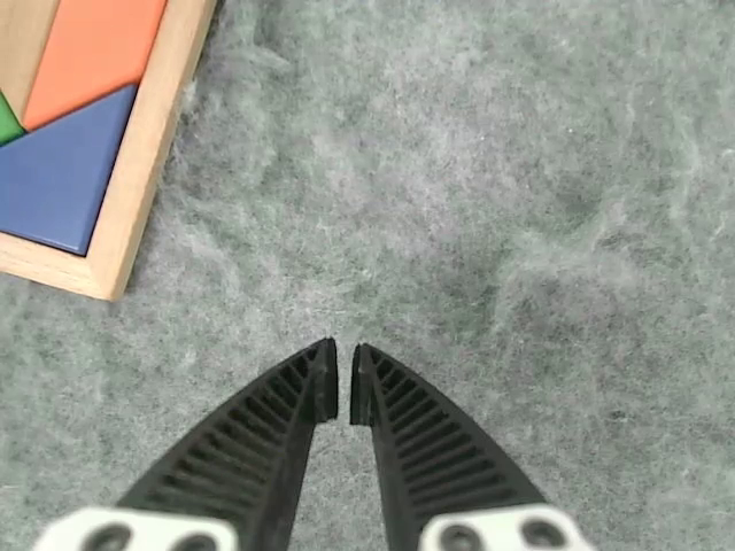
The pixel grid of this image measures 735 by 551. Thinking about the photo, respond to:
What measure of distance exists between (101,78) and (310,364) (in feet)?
0.33

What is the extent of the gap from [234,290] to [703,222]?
151mm

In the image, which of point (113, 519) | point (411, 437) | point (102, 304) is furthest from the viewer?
point (102, 304)

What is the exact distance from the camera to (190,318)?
15.7 cm

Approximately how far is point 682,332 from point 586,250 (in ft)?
0.14

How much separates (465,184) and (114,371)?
4.76 inches

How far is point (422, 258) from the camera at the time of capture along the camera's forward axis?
162 mm

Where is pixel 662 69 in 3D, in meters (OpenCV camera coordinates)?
(0.091, -0.066, 0.167)

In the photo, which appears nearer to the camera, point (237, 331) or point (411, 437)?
point (411, 437)

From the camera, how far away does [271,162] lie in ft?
0.52

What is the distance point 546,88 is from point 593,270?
59 mm

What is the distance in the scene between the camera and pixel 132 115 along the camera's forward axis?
148mm

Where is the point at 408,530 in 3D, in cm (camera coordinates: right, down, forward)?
(0.5, 3.8, 7.7)

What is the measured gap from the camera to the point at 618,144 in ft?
0.55

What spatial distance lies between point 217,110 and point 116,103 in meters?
0.03

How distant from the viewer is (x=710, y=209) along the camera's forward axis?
169 mm

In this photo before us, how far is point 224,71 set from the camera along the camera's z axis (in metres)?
0.15

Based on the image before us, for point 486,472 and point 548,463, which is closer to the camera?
point 486,472

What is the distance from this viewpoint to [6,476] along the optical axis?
0.15 metres

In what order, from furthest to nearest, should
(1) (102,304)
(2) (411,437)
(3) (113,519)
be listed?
(1) (102,304) → (2) (411,437) → (3) (113,519)

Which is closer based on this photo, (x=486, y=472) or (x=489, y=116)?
(x=486, y=472)

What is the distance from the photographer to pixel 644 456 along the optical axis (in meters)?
0.17

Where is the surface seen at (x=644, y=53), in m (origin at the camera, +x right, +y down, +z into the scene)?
(0.085, -0.071, 0.166)
